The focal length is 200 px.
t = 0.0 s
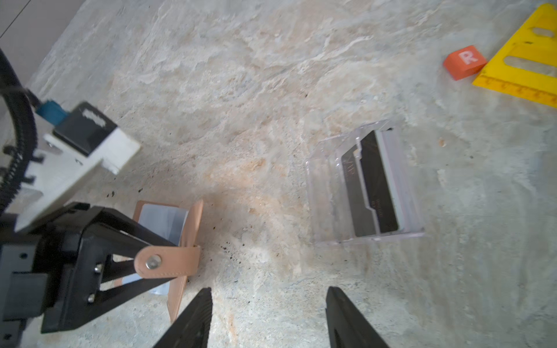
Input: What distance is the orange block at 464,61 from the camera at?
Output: 9.7 in
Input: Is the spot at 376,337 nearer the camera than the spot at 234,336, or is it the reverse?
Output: the spot at 376,337
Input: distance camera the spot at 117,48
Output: 16.1 in
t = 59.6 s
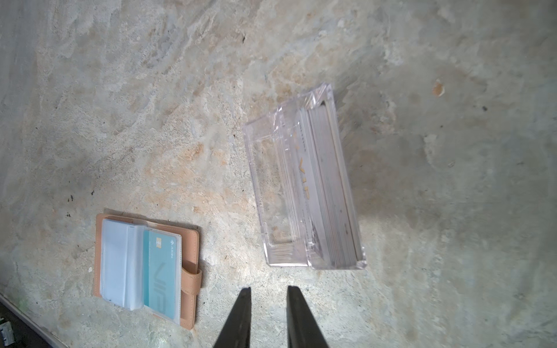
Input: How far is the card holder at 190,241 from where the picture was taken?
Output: 8.7 in
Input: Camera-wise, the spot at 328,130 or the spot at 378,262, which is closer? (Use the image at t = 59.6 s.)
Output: the spot at 328,130
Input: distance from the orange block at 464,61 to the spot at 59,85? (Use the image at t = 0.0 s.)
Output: 27.9 in
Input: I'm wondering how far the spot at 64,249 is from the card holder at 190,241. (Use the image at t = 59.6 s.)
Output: 9.8 in
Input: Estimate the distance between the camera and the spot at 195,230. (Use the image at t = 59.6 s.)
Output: 8.7 in
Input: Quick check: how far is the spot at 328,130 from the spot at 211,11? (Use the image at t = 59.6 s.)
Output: 8.3 in
